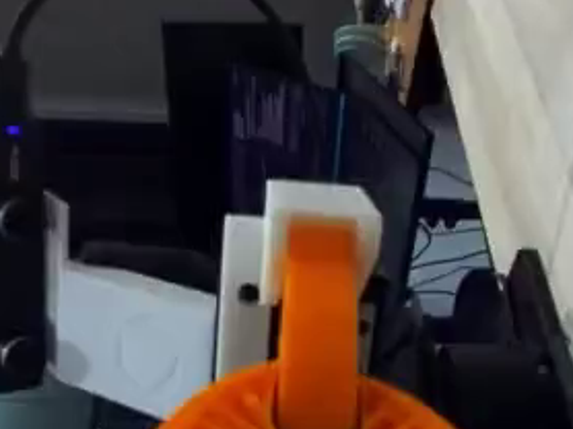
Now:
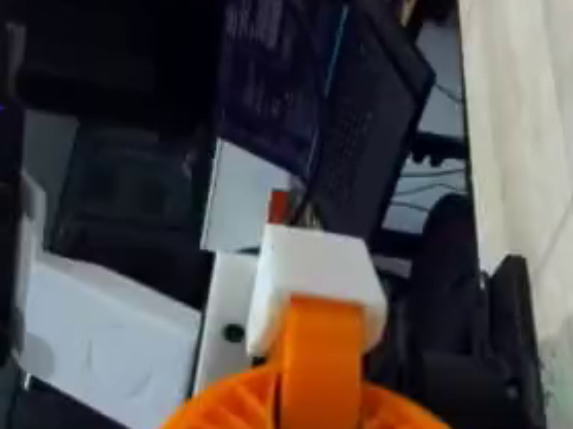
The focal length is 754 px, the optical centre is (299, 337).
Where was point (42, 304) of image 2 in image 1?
[71, 308]
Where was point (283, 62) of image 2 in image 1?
[291, 154]
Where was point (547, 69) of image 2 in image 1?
[524, 78]
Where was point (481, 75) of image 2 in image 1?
[469, 110]
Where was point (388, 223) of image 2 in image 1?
[419, 313]
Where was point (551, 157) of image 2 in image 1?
[543, 151]
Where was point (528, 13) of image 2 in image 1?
[500, 39]
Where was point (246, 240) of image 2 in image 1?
hidden
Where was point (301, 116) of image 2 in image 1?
hidden
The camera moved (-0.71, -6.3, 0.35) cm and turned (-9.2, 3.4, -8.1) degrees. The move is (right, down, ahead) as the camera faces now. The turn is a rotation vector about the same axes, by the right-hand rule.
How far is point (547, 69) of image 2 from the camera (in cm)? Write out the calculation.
In image 1: (524, 78)
Lens distortion: small
Corrected for the turn = (524, 78) rotated by (9.2, -3.4, 8.1) degrees = (534, -26)
Parallax in y = -26 - 69 = -95 px
Pixels from centre = -26 - 337 = -363 px
Depth = (focal length * move down - pixels from centre * move ahead) / parallax = (754 * (-6.3) - (-363) * 0.35) / (-95) = (-4750.2 - (-127.05)) / (-95) = -4623.15 / (-95) = 48.7 cm
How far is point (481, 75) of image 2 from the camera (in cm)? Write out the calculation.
In image 1: (469, 110)
Lens distortion: small
Corrected for the turn = (469, 110) rotated by (9.2, -3.4, 8.1) degrees = (472, 0)
Parallax in y = 0 - 75 = -75 px
Pixels from centre = 0 - 337 = -337 px
Depth = (focal length * move down - pixels from centre * move ahead) / parallax = (754 * (-6.3) - (-337) * 0.35) / (-75) = (-4750.2 - (-117.95)) / (-75) = -4632.25 / (-75) = 61.8 cm
